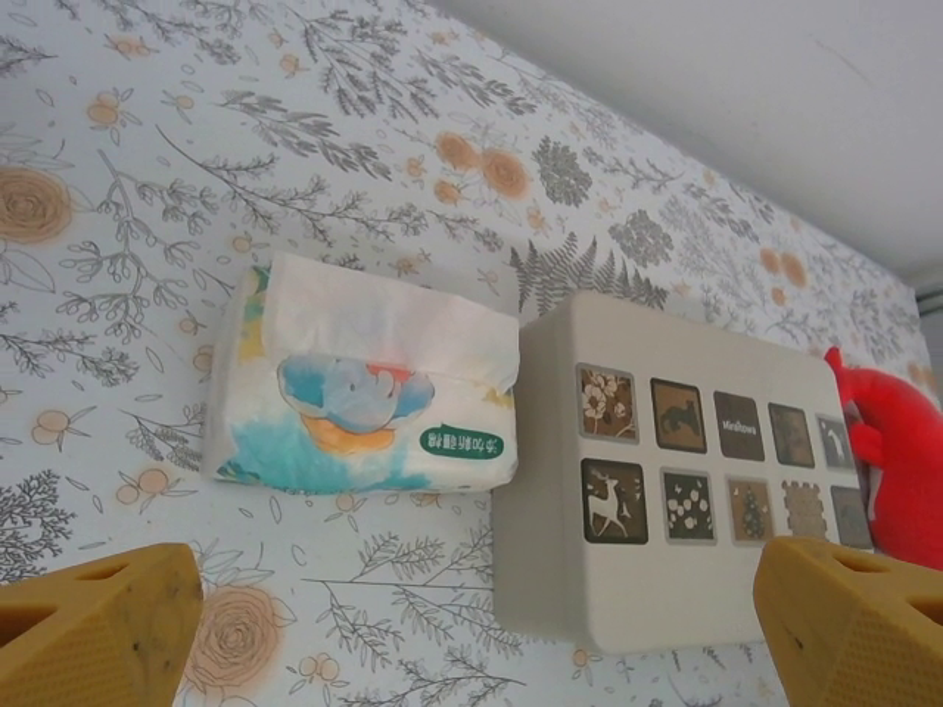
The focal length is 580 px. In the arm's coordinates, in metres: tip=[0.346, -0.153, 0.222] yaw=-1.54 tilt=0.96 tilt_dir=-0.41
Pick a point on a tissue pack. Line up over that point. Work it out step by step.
Tissue pack: at (358, 382)
Where the gripper would land: (242, 587)
Error right in the picture: about 0.029 m
Error up in the picture: about 0.084 m
Picture right, in the arm's axes = (cos(yaw), sin(yaw)) = (cos(-1.54), sin(-1.54)) = (0.031, -1.000)
Picture up, in the arm's axes = (-sin(yaw), cos(yaw)) = (1.000, 0.031)
Move = error right * picture right + error up * picture up = 0.029 * (0.031, -1.000) + 0.084 * (1.000, 0.031) = (0.085, -0.026) m
New position = tip + move = (0.346, -0.153) + (0.085, -0.026) = (0.431, -0.179) m
Length of the move = sqrt(0.085^2 + (-0.026)^2) = 0.089 m
Already lined up (within 0.02 m)? 0.089 >= 0.02, so no
